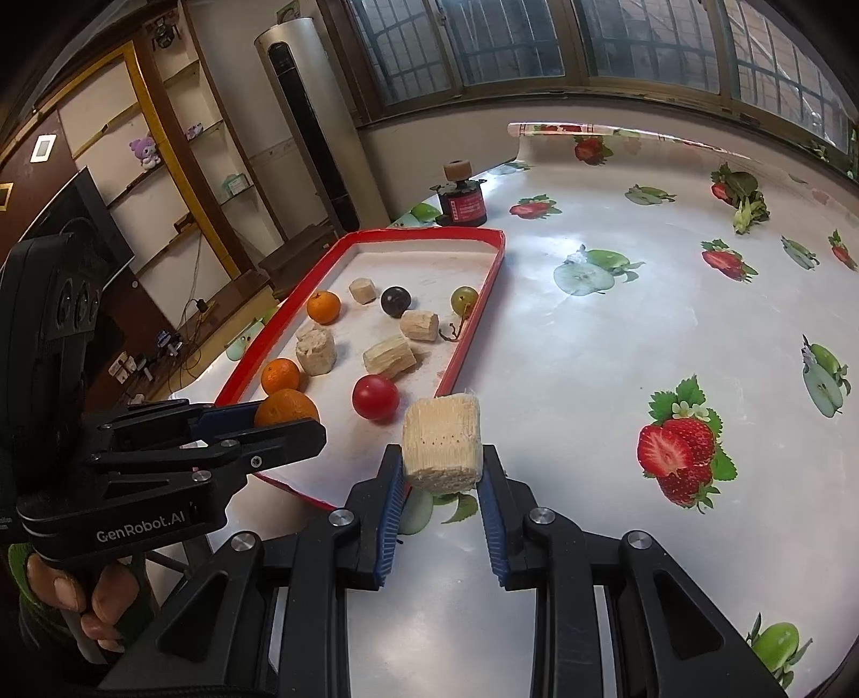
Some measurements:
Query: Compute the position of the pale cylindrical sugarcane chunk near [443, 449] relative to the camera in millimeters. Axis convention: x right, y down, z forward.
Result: 2, 26, 107
